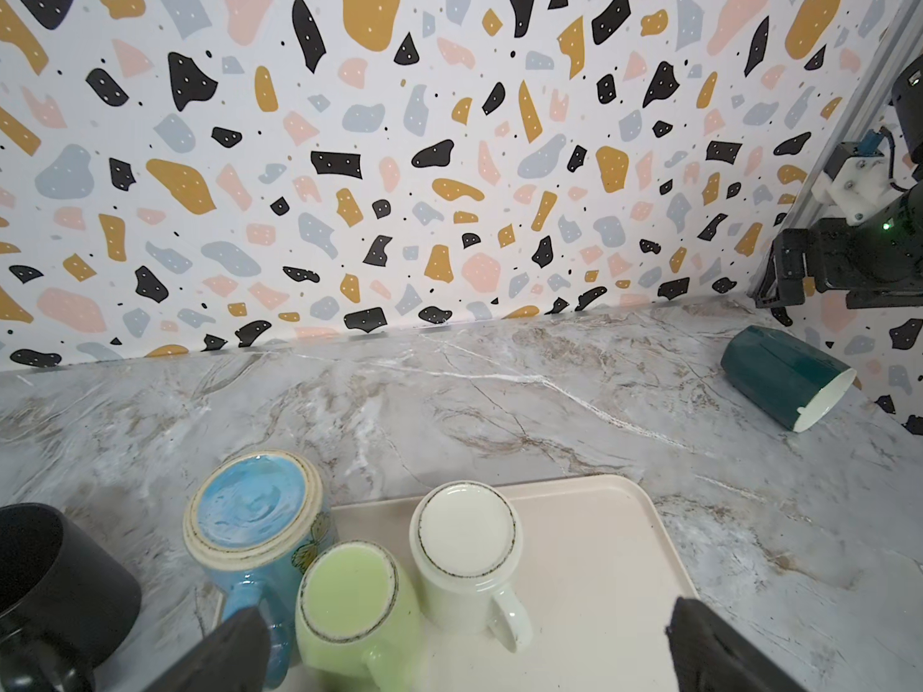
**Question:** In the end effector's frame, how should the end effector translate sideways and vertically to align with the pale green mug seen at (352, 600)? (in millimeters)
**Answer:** 68 left, then 123 down

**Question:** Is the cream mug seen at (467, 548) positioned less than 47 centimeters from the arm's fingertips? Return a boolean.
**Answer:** true

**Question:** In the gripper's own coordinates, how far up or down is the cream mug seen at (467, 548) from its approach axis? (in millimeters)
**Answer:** 133 down

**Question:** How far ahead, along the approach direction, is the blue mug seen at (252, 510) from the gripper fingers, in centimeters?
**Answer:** 13.9

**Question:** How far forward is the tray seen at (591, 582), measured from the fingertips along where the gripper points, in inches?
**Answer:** 7.3

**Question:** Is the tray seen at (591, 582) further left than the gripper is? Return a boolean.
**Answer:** false

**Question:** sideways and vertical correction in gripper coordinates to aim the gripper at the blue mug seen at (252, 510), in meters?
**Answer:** 0.136 left, then 0.094 down

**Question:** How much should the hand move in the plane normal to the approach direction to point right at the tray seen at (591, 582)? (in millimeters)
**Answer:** 102 right, then 210 down

